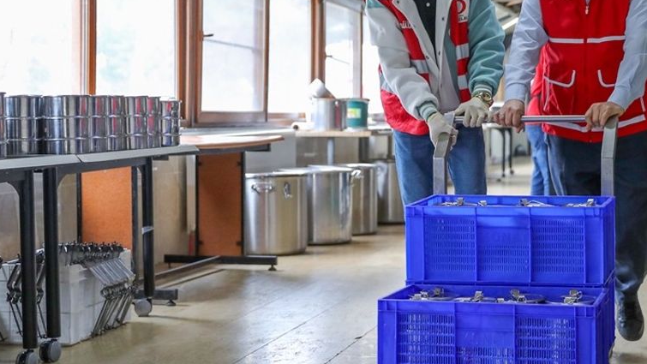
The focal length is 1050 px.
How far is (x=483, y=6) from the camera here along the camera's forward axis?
3.34m

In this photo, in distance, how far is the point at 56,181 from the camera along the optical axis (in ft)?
12.8

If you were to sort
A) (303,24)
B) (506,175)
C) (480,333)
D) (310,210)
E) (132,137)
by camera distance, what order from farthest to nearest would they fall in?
(506,175) → (303,24) → (310,210) → (132,137) → (480,333)

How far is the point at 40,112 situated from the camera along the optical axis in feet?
13.0

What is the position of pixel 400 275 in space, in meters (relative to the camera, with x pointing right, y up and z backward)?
(0.44, -0.53, -5.98)

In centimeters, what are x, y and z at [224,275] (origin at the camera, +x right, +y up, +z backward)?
(-56, -54, -603)

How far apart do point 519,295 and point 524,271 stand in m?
0.06

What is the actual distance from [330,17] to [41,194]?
5416 millimetres

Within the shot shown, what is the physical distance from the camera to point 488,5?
131 inches

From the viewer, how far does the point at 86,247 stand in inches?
177

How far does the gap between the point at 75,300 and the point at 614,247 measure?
2.24 m

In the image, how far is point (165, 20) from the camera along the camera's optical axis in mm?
6846

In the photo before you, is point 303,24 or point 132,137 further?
point 303,24

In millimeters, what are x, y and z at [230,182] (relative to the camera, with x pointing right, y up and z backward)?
(-574, -5, -6473)

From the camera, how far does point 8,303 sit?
4187 millimetres

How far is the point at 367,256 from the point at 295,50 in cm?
296

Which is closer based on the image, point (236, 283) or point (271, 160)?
point (236, 283)

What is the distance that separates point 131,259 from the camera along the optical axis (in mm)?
4992

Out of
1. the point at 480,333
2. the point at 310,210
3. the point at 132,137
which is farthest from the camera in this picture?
the point at 310,210

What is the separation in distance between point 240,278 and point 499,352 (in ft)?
11.0

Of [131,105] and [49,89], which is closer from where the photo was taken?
[131,105]

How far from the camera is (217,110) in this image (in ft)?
25.0

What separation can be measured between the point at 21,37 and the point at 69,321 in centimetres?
173
